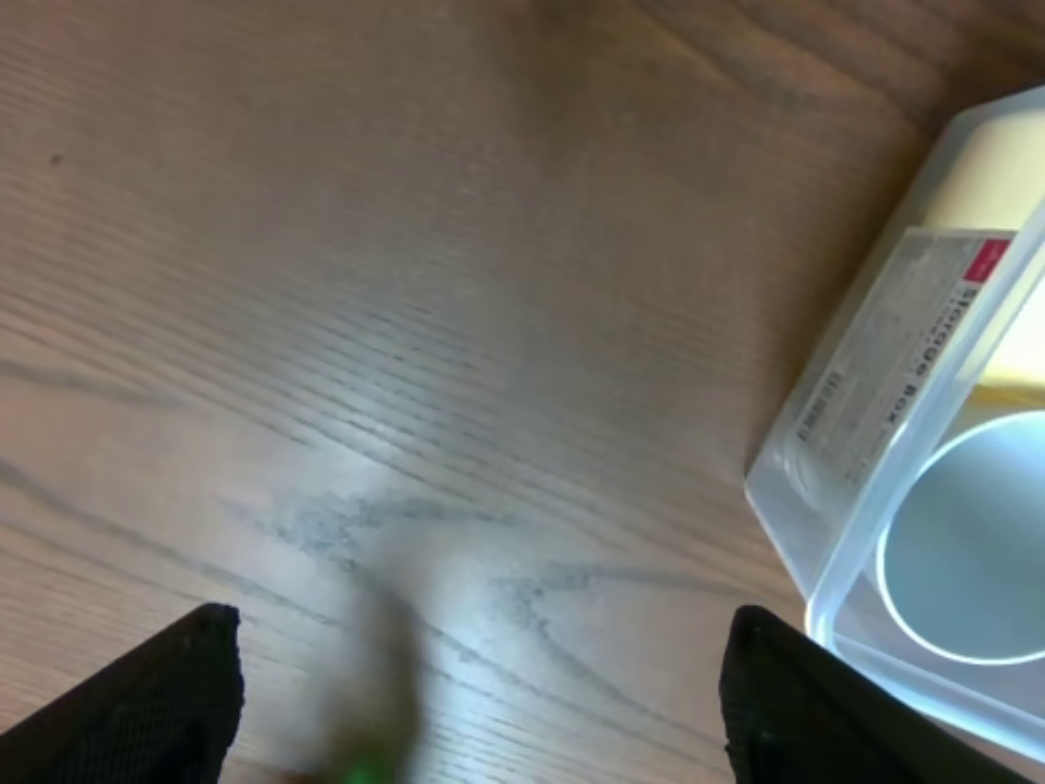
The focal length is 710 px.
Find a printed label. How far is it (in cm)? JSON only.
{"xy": [941, 262], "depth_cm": 20.8}
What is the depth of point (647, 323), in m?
0.269
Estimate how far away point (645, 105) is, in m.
0.248
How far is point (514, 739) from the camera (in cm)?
32.4
